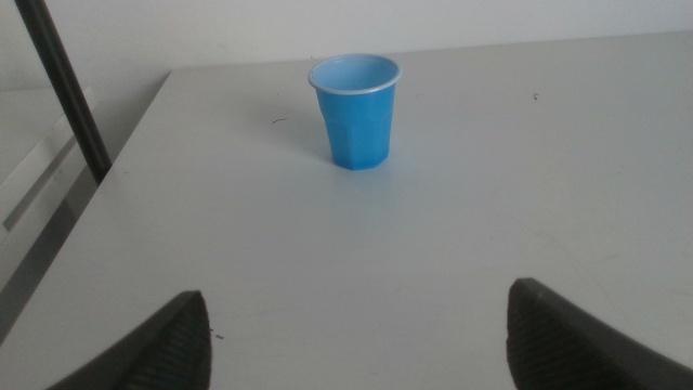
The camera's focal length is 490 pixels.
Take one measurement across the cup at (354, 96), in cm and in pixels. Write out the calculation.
True size ≈ 9.6 cm
Edges: (354, 54), (354, 170)
Size in the image = 170 - 54 = 116 px
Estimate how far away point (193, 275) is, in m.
0.322
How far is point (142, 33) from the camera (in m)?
0.595
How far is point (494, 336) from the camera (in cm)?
26.6
